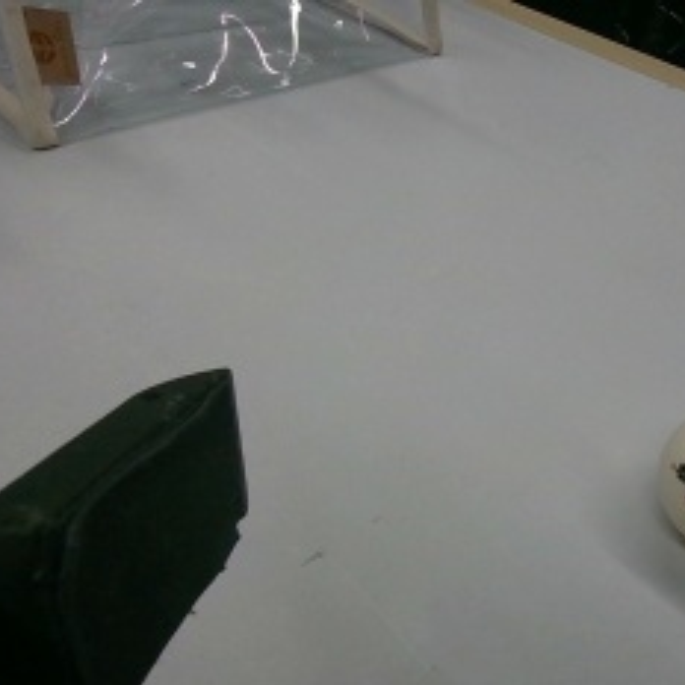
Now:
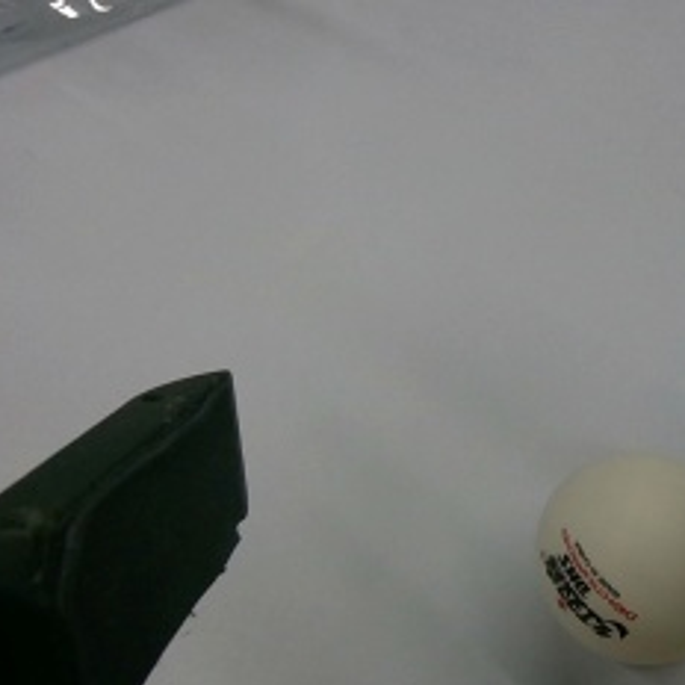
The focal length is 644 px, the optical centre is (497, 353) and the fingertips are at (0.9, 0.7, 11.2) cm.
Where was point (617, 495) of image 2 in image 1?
out of view
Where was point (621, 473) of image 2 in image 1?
out of view
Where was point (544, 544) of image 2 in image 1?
[673, 459]
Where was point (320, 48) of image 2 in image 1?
[441, 130]
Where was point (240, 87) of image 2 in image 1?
[380, 149]
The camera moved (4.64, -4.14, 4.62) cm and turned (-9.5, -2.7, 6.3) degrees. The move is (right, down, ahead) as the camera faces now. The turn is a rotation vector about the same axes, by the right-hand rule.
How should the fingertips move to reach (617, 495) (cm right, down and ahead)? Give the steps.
In image 1: out of view, so can't triangulate
Depth ≈ 11.4 cm
Right of the camera = (x - centre x) × depth / focal length = (617 - 497) × 11.4 / 644 = 2.1 cm
Down from the camera = (y - centre y) × depth / focal length = (495 - 353) × 11.4 / 644 = 2.5 cm
Offset = (right, down, depth) - fingertips = (2.1, 2.5, 11.4) - (0.9, 0.7, 11.2) = (1.2, 1.8, 0.2) cm
Between the fingers? no
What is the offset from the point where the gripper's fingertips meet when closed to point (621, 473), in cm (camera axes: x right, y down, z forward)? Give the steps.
In image 1: out of view, so can't triangulate
Depth ≈ 12.0 cm
Right of the camera = (x - centre x) × depth / focal length = (621 - 497) × 12.0 / 644 = 2.3 cm
Down from the camera = (y - centre y) × depth / focal length = (473 - 353) × 12.0 / 644 = 2.2 cm
Offset = (right, down, depth) - fingertips = (2.3, 2.2, 12.0) - (0.9, 0.7, 11.2) = (1.4, 1.5, 0.8) cm
Between the fingers? maybe
